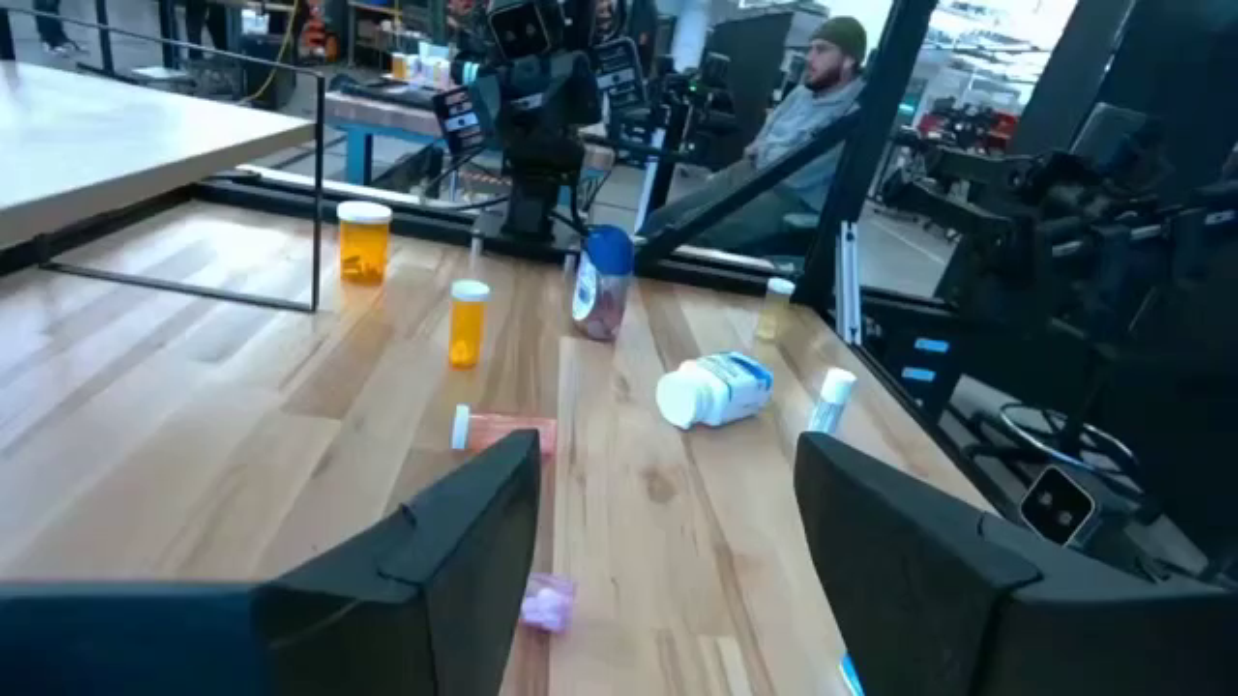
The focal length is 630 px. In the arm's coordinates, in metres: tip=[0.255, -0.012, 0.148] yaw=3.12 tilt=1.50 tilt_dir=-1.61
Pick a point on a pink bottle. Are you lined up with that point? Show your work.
Pink bottle: at (478, 428)
Spot straight below the gripper: below the image
Error right in the image ≈ -0.073 m
Error up in the image ≈ 0.258 m
Image right, in the arm's axes = (cos(yaw), sin(yaw)) = (cos(3.12), sin(3.12)) = (-1.000, 0.022)
Image up, in the arm's axes = (-sin(yaw), cos(yaw)) = (-0.022, -1.000)
Move = error right * image right + error up * image up = -0.073 * (-1.000, 0.022) + 0.258 * (-0.022, -1.000) = (0.067, -0.260) m
Goal = tip + move = (0.255, -0.012) + (0.067, -0.260) = (0.322, -0.272) m
Length of the move = sqrt(0.067^2 + (-0.260)^2) = 0.268 m
Lined up (within 0.02 m)? 0.268 >= 0.02, so no
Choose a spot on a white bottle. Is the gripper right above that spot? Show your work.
White bottle: at (716, 389)
Spot straight below the gripper: below the image
Error right in the image ≈ 0.085 m
Error up in the image ≈ 0.314 m
Image right, in the arm's axes = (cos(yaw), sin(yaw)) = (cos(3.12), sin(3.12)) = (-1.000, 0.022)
Image up, in the arm's axes = (-sin(yaw), cos(yaw)) = (-0.022, -1.000)
Move = error right * image right + error up * image up = 0.085 * (-1.000, 0.022) + 0.314 * (-0.022, -1.000) = (-0.092, -0.312) m
Goal = tip + move = (0.255, -0.012) + (-0.092, -0.312) = (0.163, -0.324) m
Length of the move = sqrt((-0.092)^2 + (-0.312)^2) = 0.325 m
Lined up (within 0.02 m)? 0.325 >= 0.02, so no
